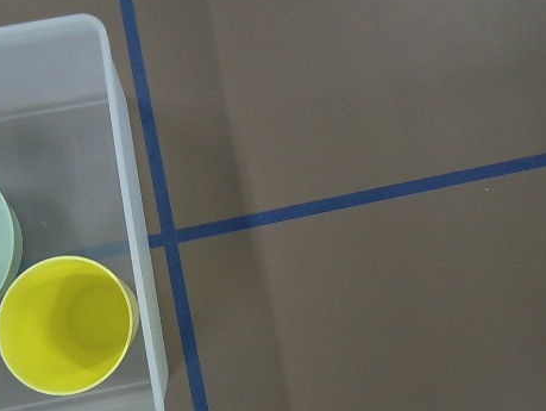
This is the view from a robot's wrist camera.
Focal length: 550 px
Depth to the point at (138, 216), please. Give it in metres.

0.35 metres

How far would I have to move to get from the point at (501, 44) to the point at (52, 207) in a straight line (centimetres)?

37 centimetres

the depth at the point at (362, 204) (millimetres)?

419 millimetres

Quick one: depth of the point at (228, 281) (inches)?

16 inches

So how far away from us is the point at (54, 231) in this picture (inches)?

16 inches

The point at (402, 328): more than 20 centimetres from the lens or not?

Yep

